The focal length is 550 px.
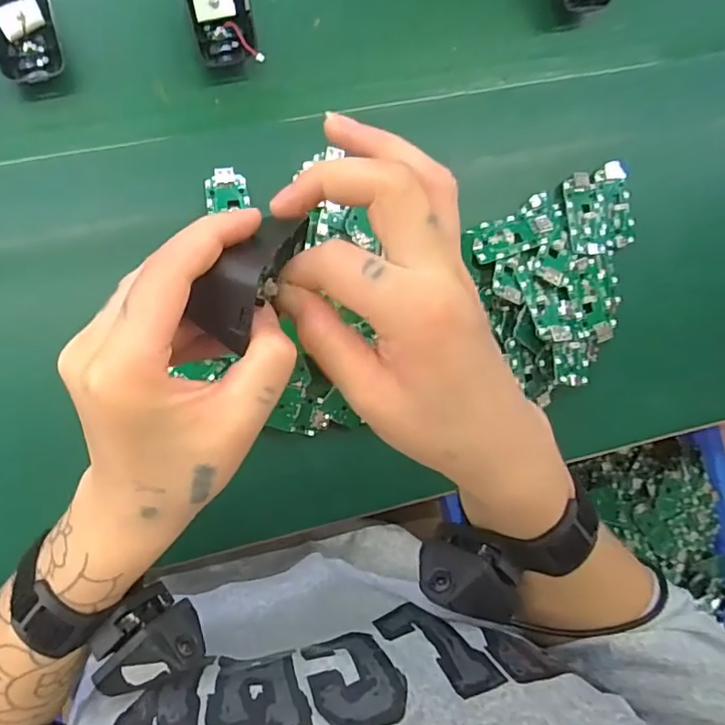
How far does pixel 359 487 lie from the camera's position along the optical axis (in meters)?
0.408

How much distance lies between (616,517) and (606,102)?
0.545 metres

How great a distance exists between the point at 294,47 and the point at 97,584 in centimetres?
39.1

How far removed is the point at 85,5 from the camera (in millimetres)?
372

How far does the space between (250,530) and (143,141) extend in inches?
11.59

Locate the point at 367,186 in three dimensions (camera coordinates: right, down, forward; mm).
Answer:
(-1, -64, 208)

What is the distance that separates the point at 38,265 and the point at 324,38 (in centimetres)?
27.2

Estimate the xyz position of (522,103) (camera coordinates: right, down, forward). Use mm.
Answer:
(110, -191, 447)

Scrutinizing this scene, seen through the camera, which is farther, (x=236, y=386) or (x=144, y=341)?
(x=236, y=386)

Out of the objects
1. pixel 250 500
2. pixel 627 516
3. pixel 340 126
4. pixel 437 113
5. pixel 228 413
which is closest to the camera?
pixel 228 413

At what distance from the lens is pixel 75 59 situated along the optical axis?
0.369 m

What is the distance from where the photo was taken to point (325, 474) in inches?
16.01

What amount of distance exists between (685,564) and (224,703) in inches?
30.52

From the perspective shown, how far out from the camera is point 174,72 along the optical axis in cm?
38.7

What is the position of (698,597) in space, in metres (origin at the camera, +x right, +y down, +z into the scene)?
(0.445, 0.328, 0.844)

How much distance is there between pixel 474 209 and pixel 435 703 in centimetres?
34.4

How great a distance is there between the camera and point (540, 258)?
0.450m

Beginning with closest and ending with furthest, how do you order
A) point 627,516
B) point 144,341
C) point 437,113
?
point 144,341 < point 437,113 < point 627,516

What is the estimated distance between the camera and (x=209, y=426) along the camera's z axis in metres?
0.196

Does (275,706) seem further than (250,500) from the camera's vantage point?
No

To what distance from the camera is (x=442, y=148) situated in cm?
44.7

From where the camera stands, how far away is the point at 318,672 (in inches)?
9.92

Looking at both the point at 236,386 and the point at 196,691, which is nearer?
the point at 236,386
